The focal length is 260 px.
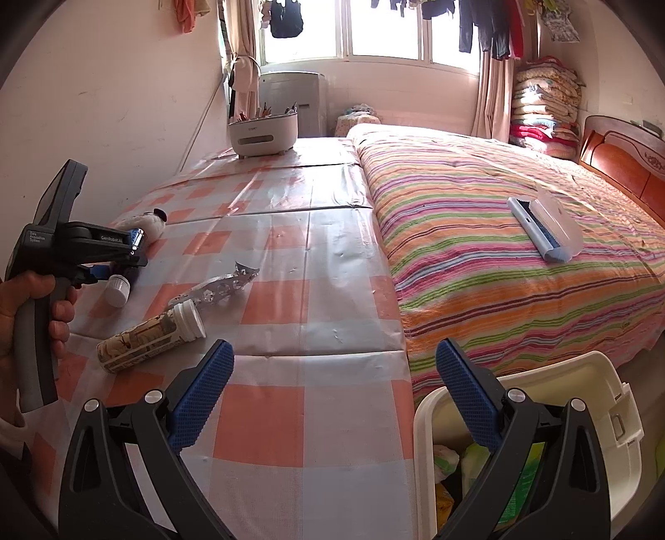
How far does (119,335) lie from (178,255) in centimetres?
16.0

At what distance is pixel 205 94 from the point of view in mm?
993

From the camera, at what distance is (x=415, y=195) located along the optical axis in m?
0.404

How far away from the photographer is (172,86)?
716mm

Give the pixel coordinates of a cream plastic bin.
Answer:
(599, 399)

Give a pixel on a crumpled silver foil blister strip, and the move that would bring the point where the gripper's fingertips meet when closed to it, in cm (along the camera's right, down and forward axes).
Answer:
(220,287), offset (-10.3, -2.4, 8.6)

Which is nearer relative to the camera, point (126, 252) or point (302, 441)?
point (302, 441)

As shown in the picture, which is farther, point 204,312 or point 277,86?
point 277,86

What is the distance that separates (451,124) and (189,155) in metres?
2.470

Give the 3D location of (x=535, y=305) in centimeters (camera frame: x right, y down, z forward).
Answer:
(21.5, 3.5, 20.8)

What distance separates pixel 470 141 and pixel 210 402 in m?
1.275

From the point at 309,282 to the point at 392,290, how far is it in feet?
0.252

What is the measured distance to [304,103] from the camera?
167.7 centimetres

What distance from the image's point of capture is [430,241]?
11.80 inches

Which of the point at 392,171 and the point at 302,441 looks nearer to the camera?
the point at 302,441

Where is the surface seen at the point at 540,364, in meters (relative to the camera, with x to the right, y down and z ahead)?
(0.275, 0.121, 0.240)

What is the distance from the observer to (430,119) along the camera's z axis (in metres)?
2.159

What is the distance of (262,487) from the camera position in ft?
0.331

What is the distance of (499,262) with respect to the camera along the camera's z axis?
242 mm
